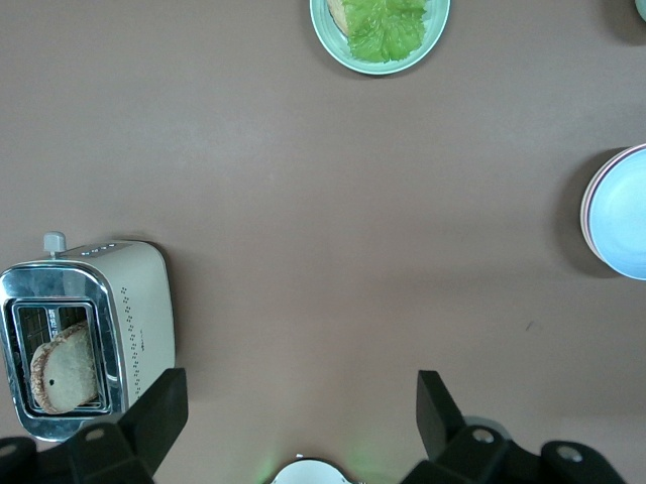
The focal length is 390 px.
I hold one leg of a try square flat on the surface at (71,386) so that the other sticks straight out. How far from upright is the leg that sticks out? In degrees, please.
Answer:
~76°.
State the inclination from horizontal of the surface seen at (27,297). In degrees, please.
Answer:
~8°.
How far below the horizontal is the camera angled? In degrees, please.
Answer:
~80°.
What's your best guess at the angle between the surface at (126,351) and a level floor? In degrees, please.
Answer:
~86°.
